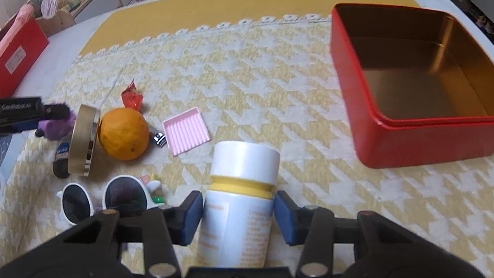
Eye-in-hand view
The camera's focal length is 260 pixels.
Prompt: Width of the pink ridged tray seen at (186, 135) please.
Response: 4.5 centimetres

Prompt: In terms of distance to the camera, which is greater: the round gold tin seen at (84, 140) or the pink ridged tray seen at (186, 135)?
Response: The pink ridged tray

Prompt: depth from camera for the open red tin seen at (422, 94)
Response: 24.0 centimetres

